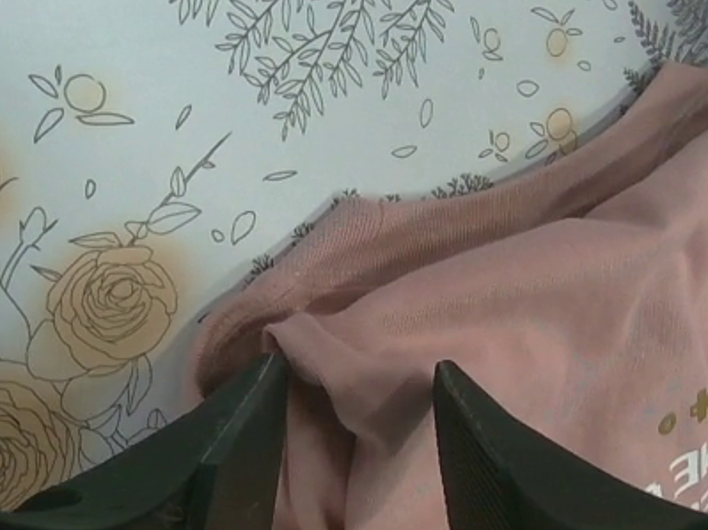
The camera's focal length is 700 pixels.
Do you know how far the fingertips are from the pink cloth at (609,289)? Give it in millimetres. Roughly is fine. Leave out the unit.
78
